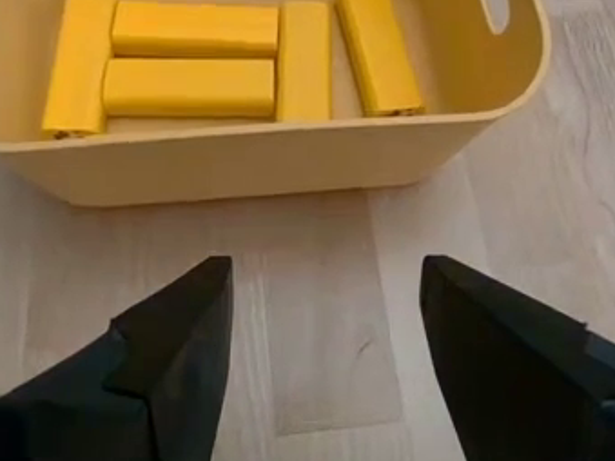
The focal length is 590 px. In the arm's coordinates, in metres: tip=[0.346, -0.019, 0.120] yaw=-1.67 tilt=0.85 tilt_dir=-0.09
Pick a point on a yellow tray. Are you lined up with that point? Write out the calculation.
Yellow tray: at (220, 164)
Where the gripper would land if it went straight down: (309, 380)
Offset right in the picture ≈ -0.030 m
Offset up in the picture ≈ 0.060 m
Picture right, in the arm's axes = (cos(yaw), sin(yaw)) = (cos(-1.67), sin(-1.67)) = (-0.099, -0.995)
Picture up, in the arm's axes = (-sin(yaw), cos(yaw)) = (0.995, -0.099)
Move = offset right * picture right + offset up * picture up = -0.030 * (-0.099, -0.995) + 0.060 * (0.995, -0.099) = (0.063, 0.024) m
Goal = tip + move = (0.346, -0.019) + (0.063, 0.024) = (0.409, 0.005) m
Length of the move = sqrt(0.063^2 + 0.024^2) = 0.067 m
Lined up (within 0.02 m)? 0.067 >= 0.02, so no
